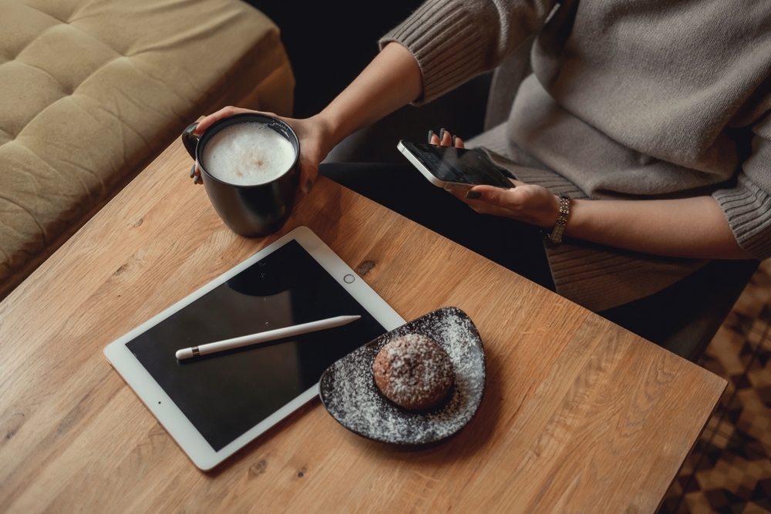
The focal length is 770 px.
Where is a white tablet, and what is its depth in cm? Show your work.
Position in the image: (247, 372)
Endpoints: (150, 409), (356, 275)
Span in the image = √((356 − 150)² + (409 − 275)²) = 246 px
Real span ≈ 22.5 cm
Distance from the camera = focal length × real span / span in the image = 770 × 22.5 / 246 = 70.4 cm
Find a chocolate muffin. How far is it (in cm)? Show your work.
Position in the image: (413, 371)
Endpoints: (376, 356), (449, 388)
Span in the image = √((449 − 376)² + (388 − 356)²) = 80 px
Real span ≈ 6.8 cm
Distance from the camera = focal length × real span / span in the image = 770 × 6.8 / 80 = 65.5 cm
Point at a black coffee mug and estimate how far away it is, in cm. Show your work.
Position in the image: (254, 197)
Endpoints: (216, 122), (274, 231)
Span in the image = √((274 − 216)² + (231 − 122)²) = 123 px
Real span ≈ 11.5 cm
Distance from the camera = focal length × real span / span in the image = 770 × 11.5 / 123 = 72.0 cm
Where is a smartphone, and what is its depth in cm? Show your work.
Position in the image: (453, 166)
Endpoints: (396, 146), (510, 182)
Span in the image = √((510 − 396)² + (182 − 146)²) = 120 px
Real span ≈ 12.4 cm
Distance from the camera = focal length × real span / span in the image = 770 × 12.4 / 120 = 79.6 cm
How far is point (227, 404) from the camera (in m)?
0.67
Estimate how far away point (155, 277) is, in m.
0.74
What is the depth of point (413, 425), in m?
0.66
